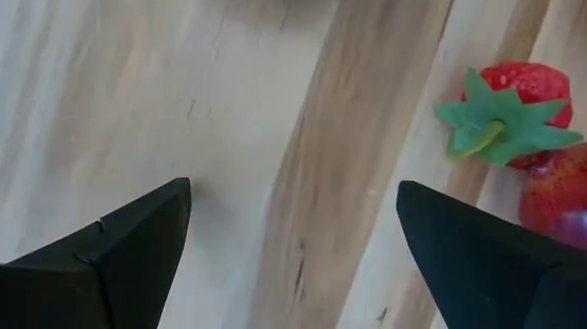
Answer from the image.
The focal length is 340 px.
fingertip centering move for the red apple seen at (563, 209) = Right: 95 mm, then down: 7 mm.
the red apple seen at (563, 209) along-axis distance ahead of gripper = 7 mm.
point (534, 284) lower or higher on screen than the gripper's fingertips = Lower.
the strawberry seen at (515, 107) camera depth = 109 mm.
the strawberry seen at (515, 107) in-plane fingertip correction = Right: 71 mm, then up: 29 mm.
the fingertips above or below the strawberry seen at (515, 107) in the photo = Below.
